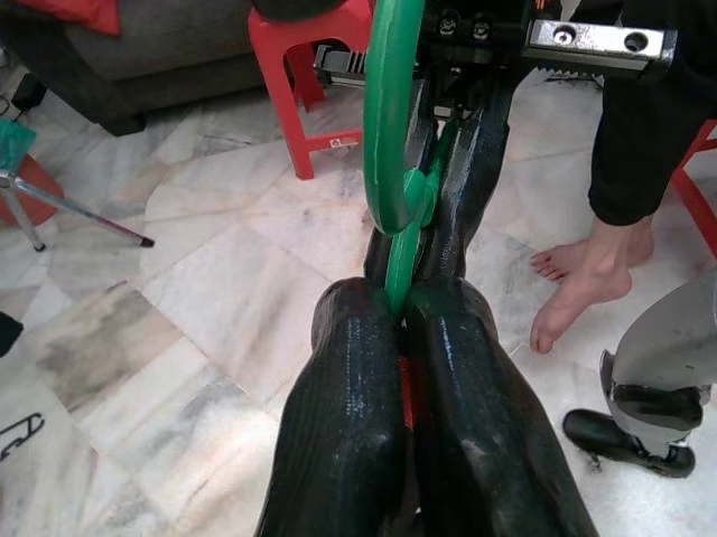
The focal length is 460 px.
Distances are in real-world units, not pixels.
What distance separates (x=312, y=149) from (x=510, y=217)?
53.5cm

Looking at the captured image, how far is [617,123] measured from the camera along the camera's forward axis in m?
0.582

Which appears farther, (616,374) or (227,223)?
(227,223)

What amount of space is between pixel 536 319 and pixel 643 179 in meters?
0.299

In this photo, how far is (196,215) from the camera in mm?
1260

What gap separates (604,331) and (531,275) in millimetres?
183

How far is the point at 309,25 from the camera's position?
38.18 inches

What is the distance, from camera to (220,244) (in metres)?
1.188

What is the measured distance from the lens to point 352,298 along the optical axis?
7.9 centimetres

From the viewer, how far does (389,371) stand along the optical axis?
0.211 feet

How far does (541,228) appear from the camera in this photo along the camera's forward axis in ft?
3.383

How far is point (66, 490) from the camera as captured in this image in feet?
3.103

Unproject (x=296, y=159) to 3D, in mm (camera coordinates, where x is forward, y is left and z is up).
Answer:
(1213, 181, 288)

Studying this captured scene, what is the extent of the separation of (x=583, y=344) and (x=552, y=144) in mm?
547

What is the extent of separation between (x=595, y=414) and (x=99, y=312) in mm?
1158

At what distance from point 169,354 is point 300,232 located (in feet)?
1.400

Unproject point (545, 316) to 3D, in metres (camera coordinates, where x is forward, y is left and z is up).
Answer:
(0.785, -0.316, -0.087)

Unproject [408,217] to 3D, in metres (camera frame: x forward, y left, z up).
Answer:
(0.077, -0.008, 0.008)

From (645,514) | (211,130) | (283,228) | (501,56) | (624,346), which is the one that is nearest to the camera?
(501,56)

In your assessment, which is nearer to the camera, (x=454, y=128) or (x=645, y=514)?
(x=454, y=128)

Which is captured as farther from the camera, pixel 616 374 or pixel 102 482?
pixel 102 482

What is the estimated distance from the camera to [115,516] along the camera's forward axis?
89.5 cm

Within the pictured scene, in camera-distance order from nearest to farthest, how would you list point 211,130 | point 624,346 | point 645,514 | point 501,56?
point 501,56, point 624,346, point 645,514, point 211,130
